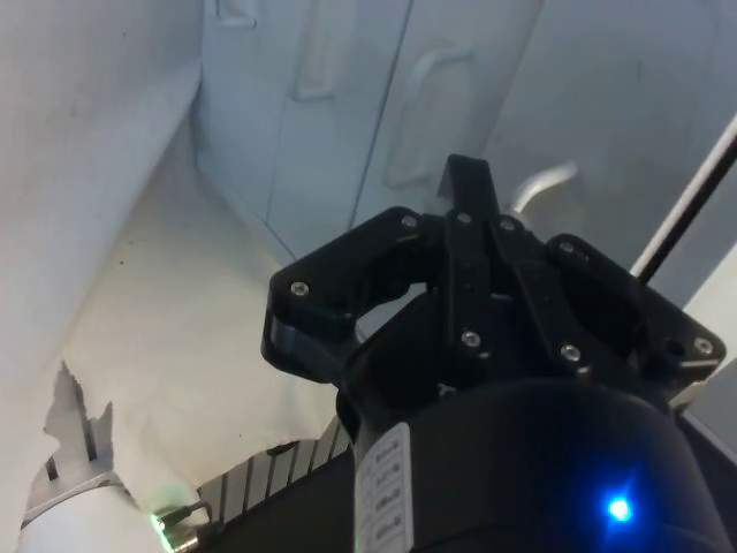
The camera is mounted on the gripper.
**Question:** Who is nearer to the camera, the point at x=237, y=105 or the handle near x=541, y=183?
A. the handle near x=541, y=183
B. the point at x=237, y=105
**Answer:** A.

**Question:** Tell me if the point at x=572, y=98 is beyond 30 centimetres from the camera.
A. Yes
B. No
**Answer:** B.

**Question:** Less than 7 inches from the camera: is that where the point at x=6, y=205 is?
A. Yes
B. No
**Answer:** B.

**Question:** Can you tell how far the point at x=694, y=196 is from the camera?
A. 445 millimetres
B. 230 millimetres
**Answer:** B.

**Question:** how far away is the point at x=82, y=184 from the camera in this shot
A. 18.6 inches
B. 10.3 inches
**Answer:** A.

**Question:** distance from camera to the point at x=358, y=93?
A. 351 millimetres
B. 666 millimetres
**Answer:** A.

